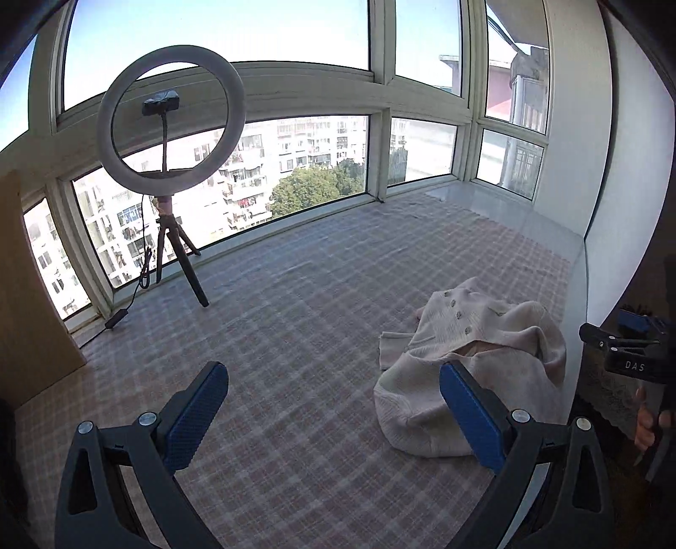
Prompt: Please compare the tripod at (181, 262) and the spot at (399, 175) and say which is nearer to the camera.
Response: the tripod at (181, 262)

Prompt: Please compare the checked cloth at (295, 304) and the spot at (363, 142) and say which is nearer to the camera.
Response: the checked cloth at (295, 304)

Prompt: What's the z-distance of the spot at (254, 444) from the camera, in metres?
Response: Around 0.259 m.

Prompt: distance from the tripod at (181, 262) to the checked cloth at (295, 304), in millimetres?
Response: Just about 227 mm.

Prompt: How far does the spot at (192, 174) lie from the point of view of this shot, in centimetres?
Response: It's roughly 34.1 cm from the lens.

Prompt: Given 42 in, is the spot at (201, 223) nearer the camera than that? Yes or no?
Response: yes

